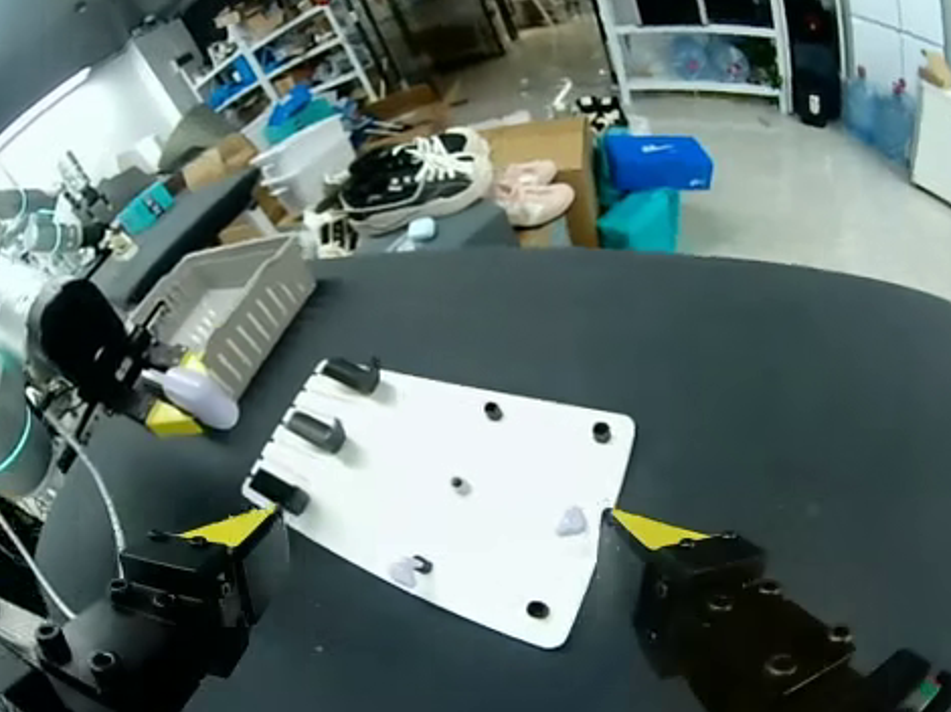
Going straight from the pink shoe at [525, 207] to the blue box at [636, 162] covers 21.3 inches.
